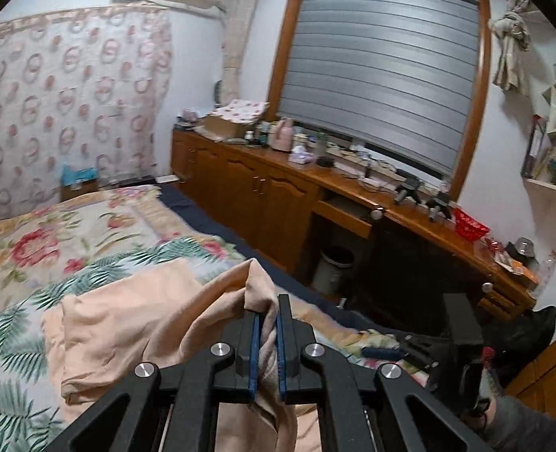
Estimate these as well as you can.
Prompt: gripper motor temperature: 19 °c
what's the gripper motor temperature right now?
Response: 19 °c

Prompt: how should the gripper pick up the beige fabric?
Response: pinch a raised fold and lift slowly

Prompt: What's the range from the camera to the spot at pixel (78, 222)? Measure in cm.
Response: 82 cm

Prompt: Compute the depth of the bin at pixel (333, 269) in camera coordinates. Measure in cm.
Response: 134 cm

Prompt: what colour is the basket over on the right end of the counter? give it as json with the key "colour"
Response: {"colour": "red"}

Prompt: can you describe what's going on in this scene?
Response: it's a room with a patterned bed on the left, with some beige cloth lying over it and a black gripper reaching in from the bottom. a long wooden counter with cupboards runs along the far side, cluttered with bits and pieces. above it there's a big wood-framed window or mirror showing closed grey slats.

